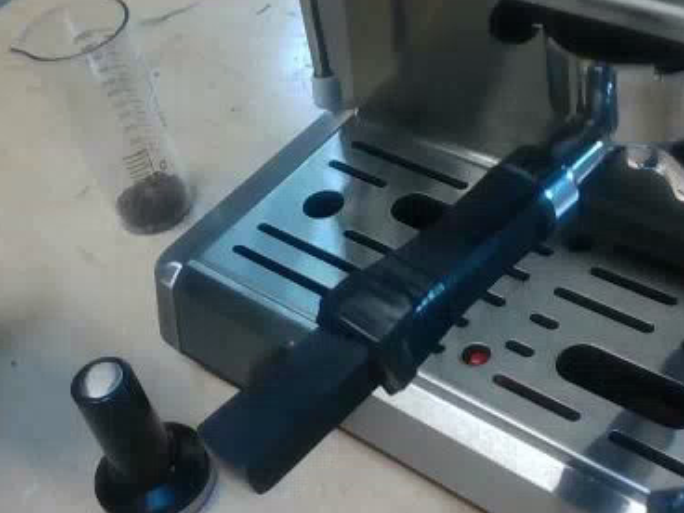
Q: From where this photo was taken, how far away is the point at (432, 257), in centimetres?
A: 31.1 cm
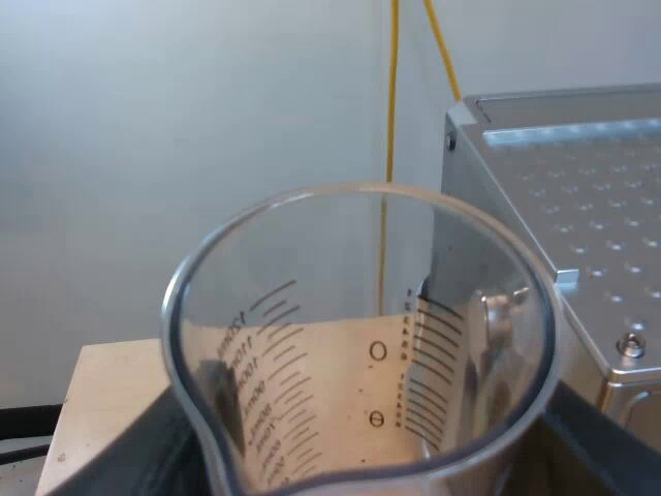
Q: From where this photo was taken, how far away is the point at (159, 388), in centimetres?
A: 67.1 cm
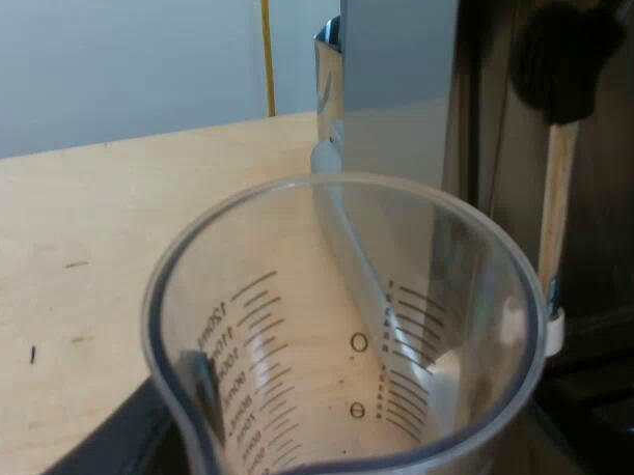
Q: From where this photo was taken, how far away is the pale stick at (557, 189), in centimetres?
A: 18.0 cm
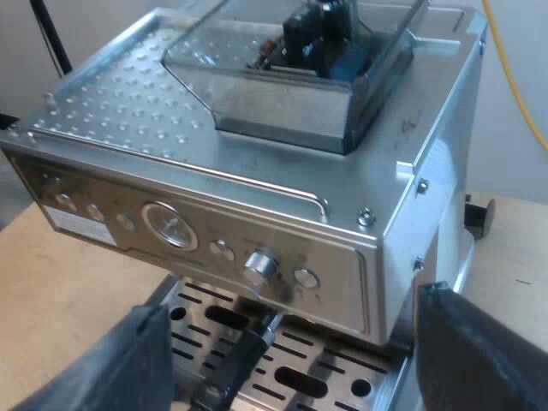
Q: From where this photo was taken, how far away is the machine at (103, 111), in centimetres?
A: 40.3 cm
